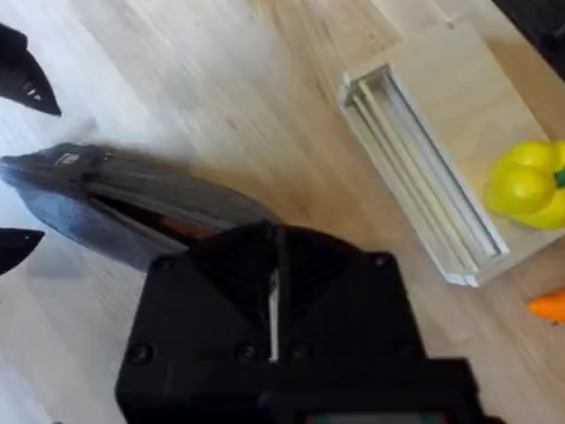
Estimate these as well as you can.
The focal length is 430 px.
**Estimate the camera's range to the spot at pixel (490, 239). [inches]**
13.1 inches

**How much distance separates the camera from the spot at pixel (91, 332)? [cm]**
37.9 centimetres

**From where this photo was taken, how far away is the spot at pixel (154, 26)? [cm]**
41.4 centimetres

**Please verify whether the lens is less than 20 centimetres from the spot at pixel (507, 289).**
no

